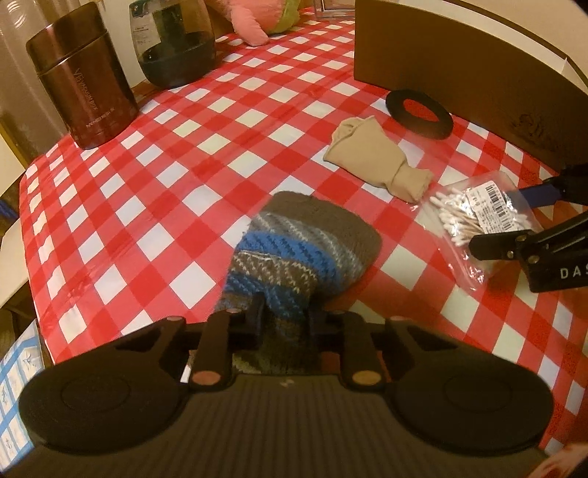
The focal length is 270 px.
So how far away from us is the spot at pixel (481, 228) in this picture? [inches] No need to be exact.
7 in, roughly.

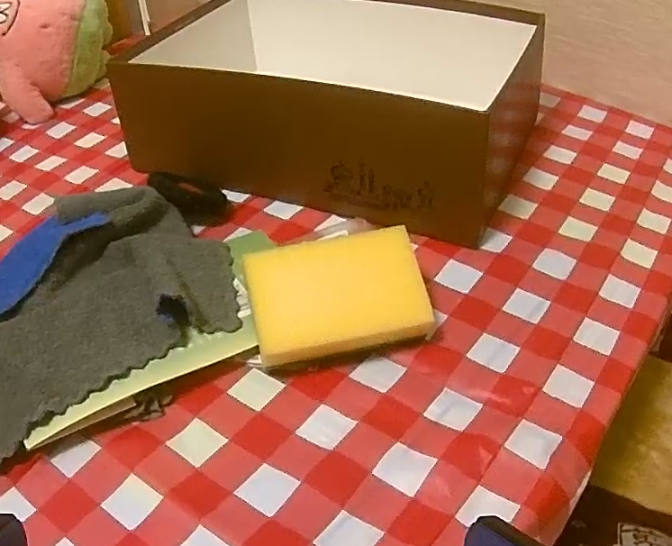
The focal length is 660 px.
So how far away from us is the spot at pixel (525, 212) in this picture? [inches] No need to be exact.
22 in, roughly.

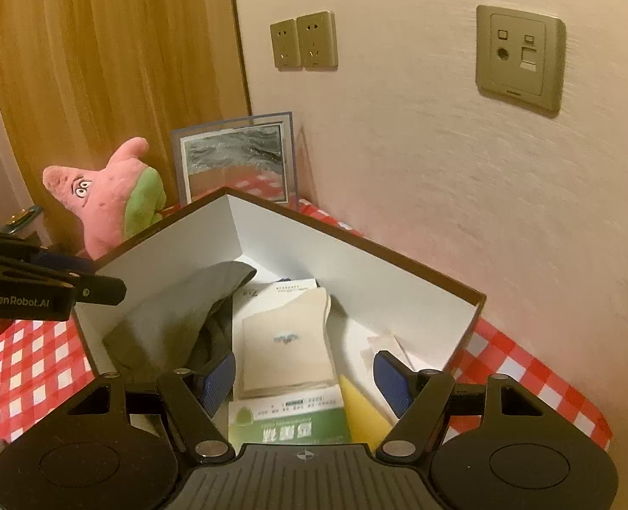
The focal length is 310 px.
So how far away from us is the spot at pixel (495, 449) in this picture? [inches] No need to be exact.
2 in, roughly.

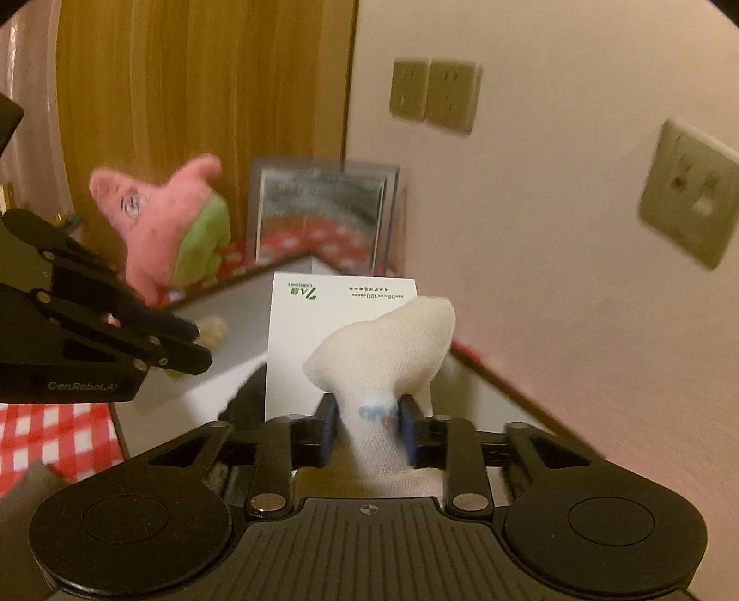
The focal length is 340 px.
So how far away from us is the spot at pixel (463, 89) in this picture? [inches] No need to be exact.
13 in, roughly.

